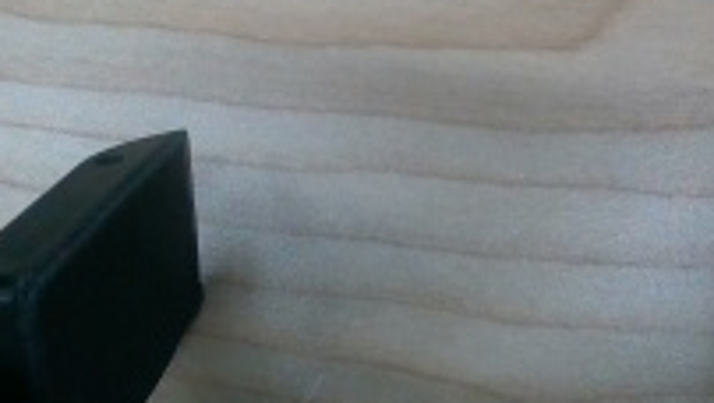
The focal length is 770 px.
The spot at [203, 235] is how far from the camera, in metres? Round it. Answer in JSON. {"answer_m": 0.11}
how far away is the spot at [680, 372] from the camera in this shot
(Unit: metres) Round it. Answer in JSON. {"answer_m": 0.10}
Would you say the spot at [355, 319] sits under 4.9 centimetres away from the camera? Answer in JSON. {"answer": false}
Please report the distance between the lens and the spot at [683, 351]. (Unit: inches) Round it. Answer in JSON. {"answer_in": 4}
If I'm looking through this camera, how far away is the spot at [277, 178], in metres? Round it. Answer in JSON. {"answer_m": 0.11}
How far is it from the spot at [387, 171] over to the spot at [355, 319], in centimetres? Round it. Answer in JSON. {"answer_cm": 2}
